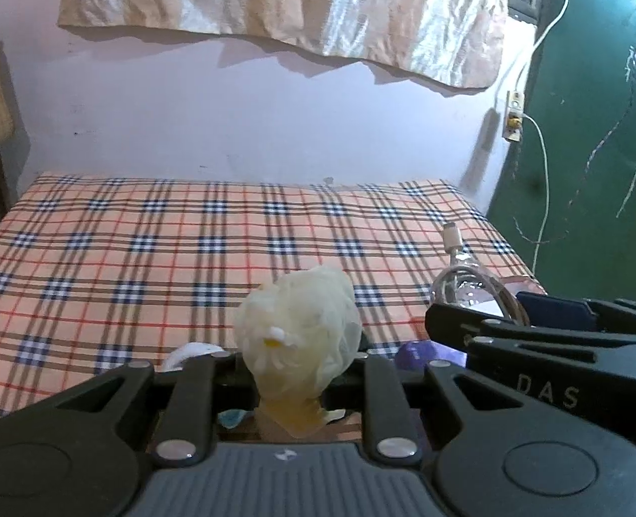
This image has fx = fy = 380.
Operator: What's the camera depth reading for point (505,139)?
Robot: 1054 millimetres
Operator: Would you say point (577,258) sits under 500 millimetres away from the camera?
Robot: No
Operator: Work out how far the crumpled pale yellow plastic bag @ (300,327) is from the camera's viewpoint.
Robot: 98 millimetres
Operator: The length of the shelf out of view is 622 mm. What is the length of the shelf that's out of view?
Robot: 622 mm
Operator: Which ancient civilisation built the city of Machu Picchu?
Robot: The Inca built Machu Picchu.
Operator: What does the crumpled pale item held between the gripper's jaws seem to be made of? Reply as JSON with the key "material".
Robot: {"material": "thin plastic"}
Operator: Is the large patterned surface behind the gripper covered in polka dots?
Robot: No, it has a plaid check pattern.
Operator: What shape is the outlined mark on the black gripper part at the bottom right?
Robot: It is a rounded oval.
